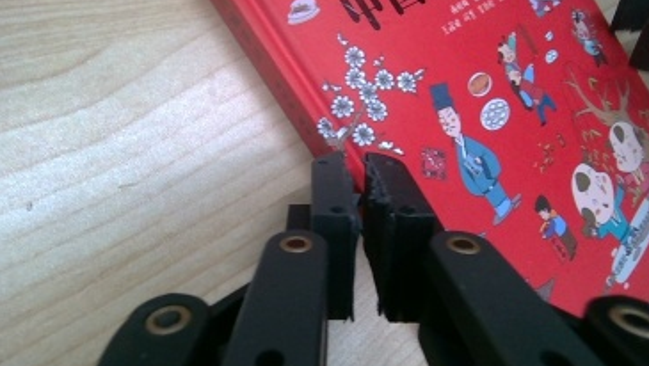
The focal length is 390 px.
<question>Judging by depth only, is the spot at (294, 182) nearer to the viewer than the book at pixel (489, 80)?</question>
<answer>Yes.</answer>
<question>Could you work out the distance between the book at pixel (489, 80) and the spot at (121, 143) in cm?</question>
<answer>12.1 cm.</answer>
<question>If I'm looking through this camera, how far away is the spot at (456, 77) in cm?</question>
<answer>13.0 cm.</answer>
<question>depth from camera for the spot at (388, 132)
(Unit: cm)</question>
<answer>10.7 cm.</answer>
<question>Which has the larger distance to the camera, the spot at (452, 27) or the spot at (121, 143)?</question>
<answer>The spot at (452, 27).</answer>
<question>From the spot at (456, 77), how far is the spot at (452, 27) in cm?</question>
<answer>2.0 cm.</answer>
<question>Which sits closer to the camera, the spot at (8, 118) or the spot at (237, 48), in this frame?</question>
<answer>The spot at (8, 118).</answer>
